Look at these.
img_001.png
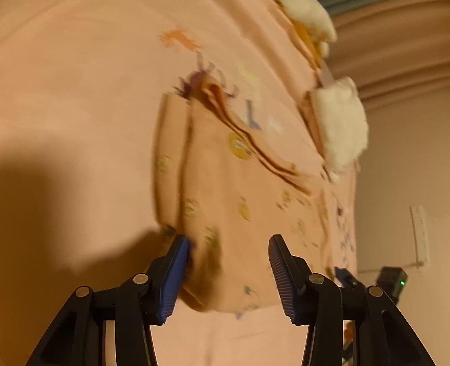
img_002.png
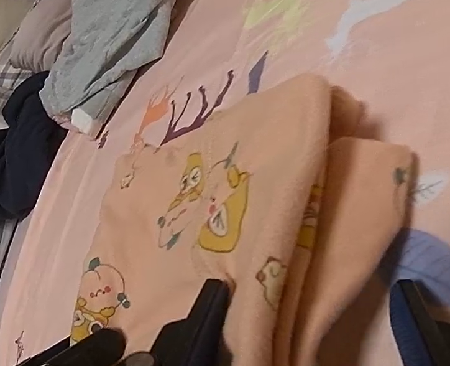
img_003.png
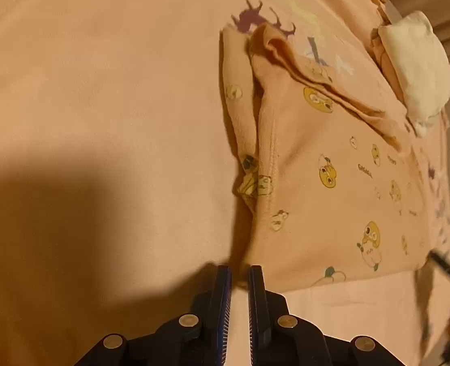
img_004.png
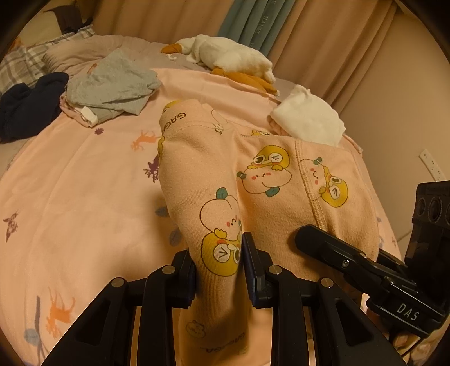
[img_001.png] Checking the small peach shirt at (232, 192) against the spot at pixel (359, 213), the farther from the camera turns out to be the spot at pixel (359, 213).
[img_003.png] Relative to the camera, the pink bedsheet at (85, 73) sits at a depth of ten centimetres.
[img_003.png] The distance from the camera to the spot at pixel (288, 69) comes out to eighteen centimetres.
